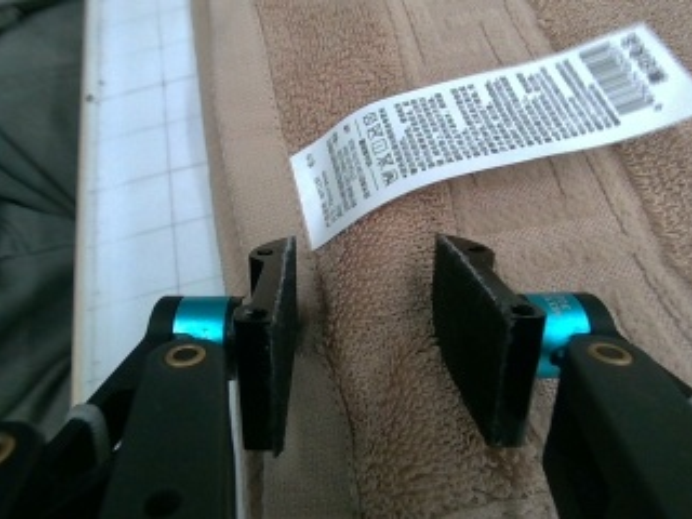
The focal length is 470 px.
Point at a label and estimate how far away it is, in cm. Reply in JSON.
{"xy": [593, 96], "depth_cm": 15.9}
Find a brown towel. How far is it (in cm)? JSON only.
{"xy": [634, 221], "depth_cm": 14.0}
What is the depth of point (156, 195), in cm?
14.9
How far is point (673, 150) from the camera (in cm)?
14.9
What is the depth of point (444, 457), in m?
0.100
